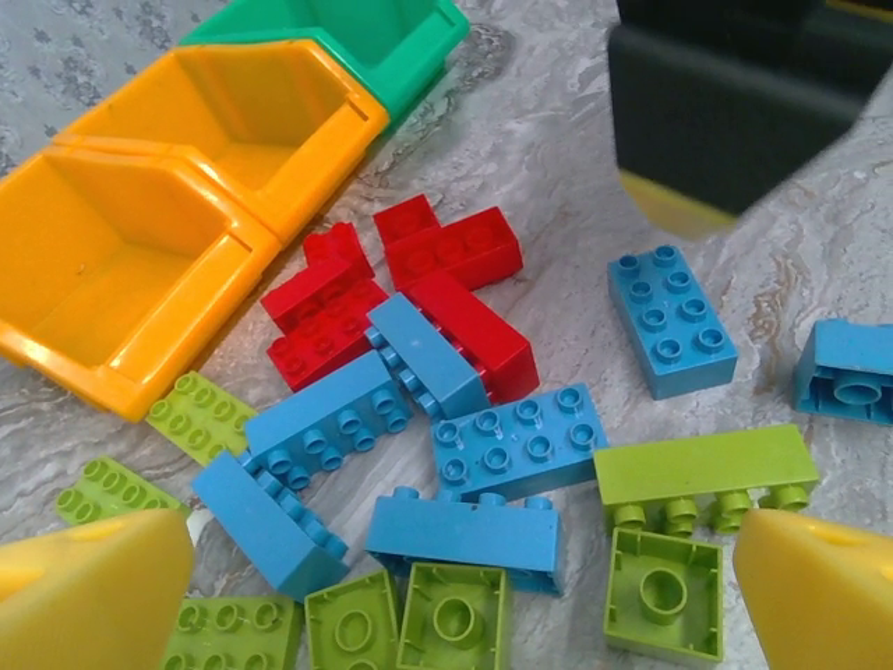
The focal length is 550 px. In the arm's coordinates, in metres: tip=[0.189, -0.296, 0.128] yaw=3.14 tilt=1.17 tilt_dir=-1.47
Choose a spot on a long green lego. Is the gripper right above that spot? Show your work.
Long green lego: pixel (667, 487)
Spot straight below the gripper: (549, 663)
Offset right in the image ≈ 0.045 m
Offset up in the image ≈ 0.041 m
Image right, in the arm's axes = (cos(yaw), sin(yaw)) = (cos(3.14), sin(3.14)) = (-1.000, 0.002)
Image up, in the arm's axes = (-sin(yaw), cos(yaw)) = (-0.002, -1.000)
Move = offset right × image right + offset up × image up = 0.045 × (-1.000, 0.002) + 0.041 × (-0.002, -1.000) = (-0.045, -0.041) m
Goal = tip + move = (0.189, -0.296) + (-0.045, -0.041) = (0.144, -0.337) m
Distance to move = √((-0.045)² + (-0.041)²) = 0.061 m
Lined up (within 0.02 m)? 0.061 ≥ 0.02, so no
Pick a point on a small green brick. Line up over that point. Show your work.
Small green brick: pixel (200, 418)
Spot straight below the gripper: (549, 663)
Offset right in the image ≈ -0.147 m
Offset up in the image ≈ 0.101 m
Image right, in the arm's axes = (cos(yaw), sin(yaw)) = (cos(3.14), sin(3.14)) = (-1.000, 0.002)
Image up, in the arm's axes = (-sin(yaw), cos(yaw)) = (-0.002, -1.000)
Move = offset right × image right + offset up × image up = -0.147 × (-1.000, 0.002) + 0.101 × (-0.002, -1.000) = (0.147, -0.101) m
Goal = tip + move = (0.189, -0.296) + (0.147, -0.101) = (0.336, -0.397) m
Distance to move = √(0.147² + (-0.101)²) = 0.178 m
Lined up before moving (within 0.02 m)? 0.178 ≥ 0.02, so no
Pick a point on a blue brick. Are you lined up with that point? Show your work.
Blue brick: pixel (687, 355)
Spot straight below the gripper: (549, 663)
Offset right in the image ≈ 0.066 m
Offset up in the image ≈ 0.097 m
Image right, in the arm's axes = (cos(yaw), sin(yaw)) = (cos(3.14), sin(3.14)) = (-1.000, 0.002)
Image up, in the arm's axes = (-sin(yaw), cos(yaw)) = (-0.002, -1.000)
Move = offset right × image right + offset up × image up = 0.066 × (-1.000, 0.002) + 0.097 × (-0.002, -1.000) = (-0.066, -0.097) m
Goal = tip + move = (0.189, -0.296) + (-0.066, -0.097) = (0.123, -0.393) m
Distance to move = √((-0.066)² + (-0.097)²) = 0.117 m
Lined up (within 0.02 m)? 0.117 ≥ 0.02, so no
